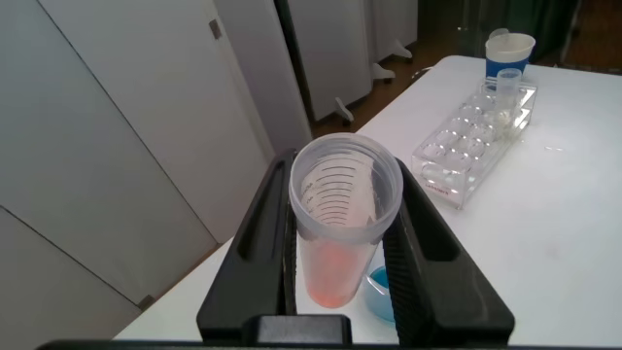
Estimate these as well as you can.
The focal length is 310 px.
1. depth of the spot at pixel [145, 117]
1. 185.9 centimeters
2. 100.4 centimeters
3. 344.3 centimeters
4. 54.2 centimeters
2
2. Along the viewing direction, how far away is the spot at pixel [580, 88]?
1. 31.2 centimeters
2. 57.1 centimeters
2
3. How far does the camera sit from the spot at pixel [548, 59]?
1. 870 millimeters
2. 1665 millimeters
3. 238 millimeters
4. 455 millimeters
2
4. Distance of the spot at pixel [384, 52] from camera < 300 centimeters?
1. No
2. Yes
2
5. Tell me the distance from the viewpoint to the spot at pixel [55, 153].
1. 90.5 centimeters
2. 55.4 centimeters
1
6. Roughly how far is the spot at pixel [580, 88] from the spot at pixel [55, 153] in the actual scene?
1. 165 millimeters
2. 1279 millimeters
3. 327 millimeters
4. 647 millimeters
2
